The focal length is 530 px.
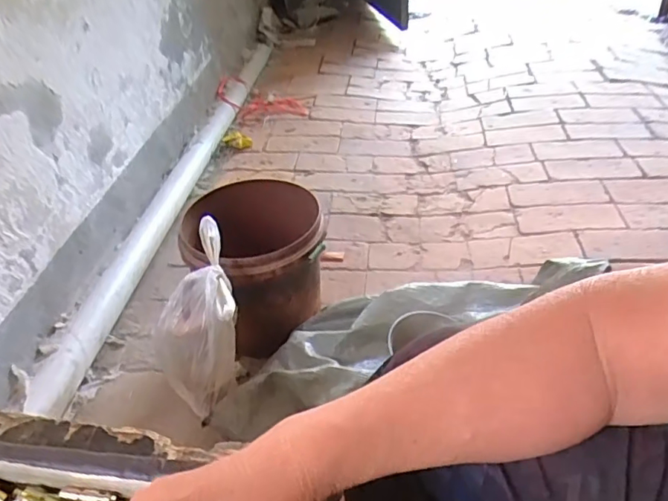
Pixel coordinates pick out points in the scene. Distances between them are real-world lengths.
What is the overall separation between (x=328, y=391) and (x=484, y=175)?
928 millimetres

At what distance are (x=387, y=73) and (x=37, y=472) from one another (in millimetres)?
1930

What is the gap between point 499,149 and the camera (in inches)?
62.33

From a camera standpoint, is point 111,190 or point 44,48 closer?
point 44,48

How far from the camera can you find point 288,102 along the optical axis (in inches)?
69.78

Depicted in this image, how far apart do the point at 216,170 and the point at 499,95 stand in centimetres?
104.5

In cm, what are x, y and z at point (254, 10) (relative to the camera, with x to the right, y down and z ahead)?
(-27.3, -82.6, 183.6)

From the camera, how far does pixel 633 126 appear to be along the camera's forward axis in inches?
61.02

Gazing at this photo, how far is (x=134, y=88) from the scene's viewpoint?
1174mm

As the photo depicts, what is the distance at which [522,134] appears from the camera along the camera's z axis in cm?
164.9

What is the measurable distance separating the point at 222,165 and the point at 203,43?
336 mm

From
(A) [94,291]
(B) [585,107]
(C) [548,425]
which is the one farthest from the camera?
(B) [585,107]

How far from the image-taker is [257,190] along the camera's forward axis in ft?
3.288

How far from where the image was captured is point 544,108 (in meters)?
1.748

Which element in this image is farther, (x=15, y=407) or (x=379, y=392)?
(x=15, y=407)

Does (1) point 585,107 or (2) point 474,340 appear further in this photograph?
(1) point 585,107

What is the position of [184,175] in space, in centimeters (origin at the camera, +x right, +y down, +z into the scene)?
(-39.3, -19.9, 140.5)

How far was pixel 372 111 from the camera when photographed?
1852 mm

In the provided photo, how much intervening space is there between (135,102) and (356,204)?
592mm

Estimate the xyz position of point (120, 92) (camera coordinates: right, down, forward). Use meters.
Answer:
(-0.448, -0.332, 1.120)

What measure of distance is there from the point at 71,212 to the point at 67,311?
0.616ft

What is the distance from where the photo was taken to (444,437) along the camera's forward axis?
0.314 meters

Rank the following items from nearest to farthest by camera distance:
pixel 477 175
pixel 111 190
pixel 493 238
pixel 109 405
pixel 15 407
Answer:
pixel 15 407 → pixel 109 405 → pixel 111 190 → pixel 493 238 → pixel 477 175
